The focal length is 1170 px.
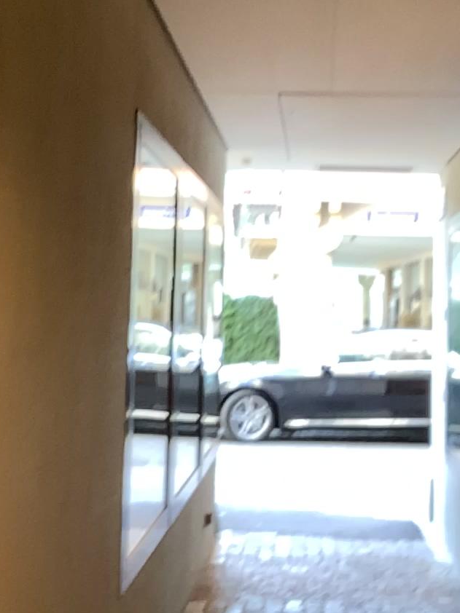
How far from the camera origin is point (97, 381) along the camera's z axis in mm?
3436

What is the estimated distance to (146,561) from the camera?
4705 mm

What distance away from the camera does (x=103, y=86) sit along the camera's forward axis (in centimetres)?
336

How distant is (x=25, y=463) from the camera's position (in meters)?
2.63

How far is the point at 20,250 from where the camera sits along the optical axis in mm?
2539

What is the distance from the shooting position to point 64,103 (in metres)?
2.85

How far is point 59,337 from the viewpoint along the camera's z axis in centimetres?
291

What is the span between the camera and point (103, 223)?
345cm

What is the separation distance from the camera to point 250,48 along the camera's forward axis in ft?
16.2
